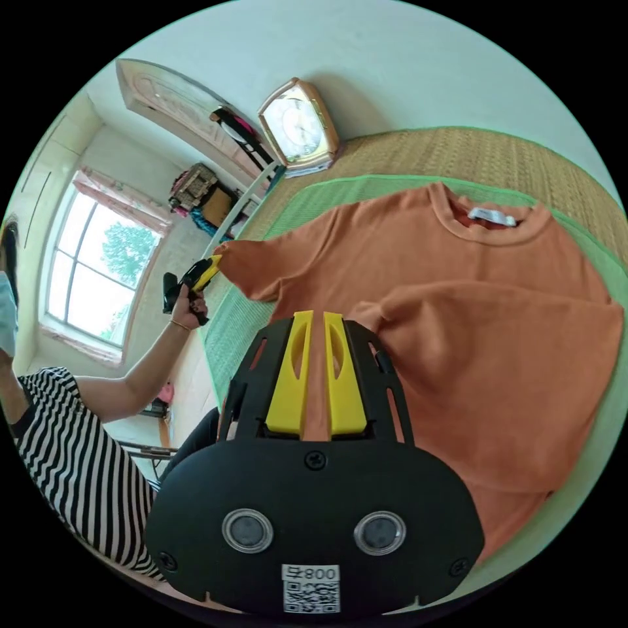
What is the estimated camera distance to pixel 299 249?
43.0 cm

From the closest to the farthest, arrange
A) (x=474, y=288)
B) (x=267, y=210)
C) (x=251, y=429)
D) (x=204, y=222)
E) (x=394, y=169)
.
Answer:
(x=251, y=429), (x=474, y=288), (x=394, y=169), (x=267, y=210), (x=204, y=222)

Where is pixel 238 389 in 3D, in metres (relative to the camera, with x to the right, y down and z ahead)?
(-0.033, 0.030, 0.070)

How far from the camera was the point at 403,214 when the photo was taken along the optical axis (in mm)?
276

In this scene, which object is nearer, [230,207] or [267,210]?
[267,210]

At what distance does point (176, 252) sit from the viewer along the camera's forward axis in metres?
2.031

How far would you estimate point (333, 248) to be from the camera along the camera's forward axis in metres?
0.356

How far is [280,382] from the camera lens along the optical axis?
0.074 metres

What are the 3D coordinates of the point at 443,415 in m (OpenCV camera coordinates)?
(0.144, 0.109, 0.160)

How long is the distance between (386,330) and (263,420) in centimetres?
18.6

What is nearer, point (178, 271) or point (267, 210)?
point (267, 210)

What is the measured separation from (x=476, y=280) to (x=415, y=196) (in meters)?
0.187

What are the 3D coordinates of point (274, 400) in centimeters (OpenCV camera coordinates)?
(-1.7, 3.2, 6.7)

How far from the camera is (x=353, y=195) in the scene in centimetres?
38.4

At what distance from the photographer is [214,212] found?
165.8 centimetres

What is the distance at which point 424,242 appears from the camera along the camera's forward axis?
0.790 feet

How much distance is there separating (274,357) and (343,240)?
326 mm

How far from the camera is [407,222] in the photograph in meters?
0.267

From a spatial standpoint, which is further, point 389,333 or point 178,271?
point 178,271

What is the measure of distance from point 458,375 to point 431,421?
0.197 feet

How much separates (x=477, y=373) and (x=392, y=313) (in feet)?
0.410

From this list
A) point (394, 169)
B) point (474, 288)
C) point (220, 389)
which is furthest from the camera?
point (220, 389)

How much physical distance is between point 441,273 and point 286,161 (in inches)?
34.96
